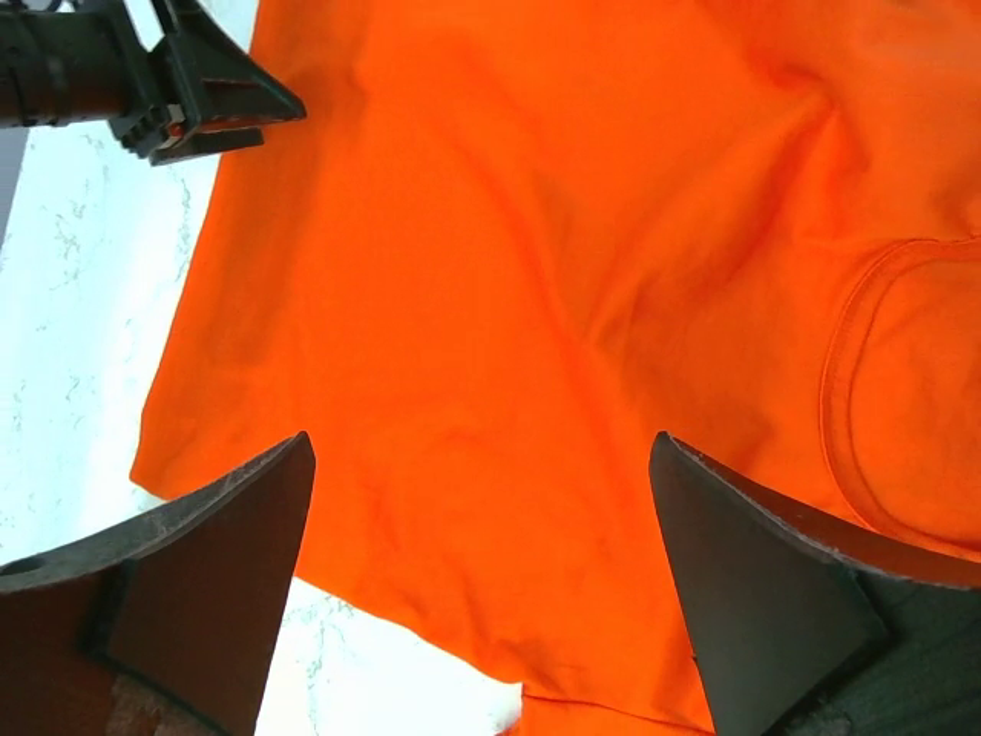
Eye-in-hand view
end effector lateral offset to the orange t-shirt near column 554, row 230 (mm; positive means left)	-45
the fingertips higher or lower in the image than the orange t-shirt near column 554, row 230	lower
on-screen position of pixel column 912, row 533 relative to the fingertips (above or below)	below
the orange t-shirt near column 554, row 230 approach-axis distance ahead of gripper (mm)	224
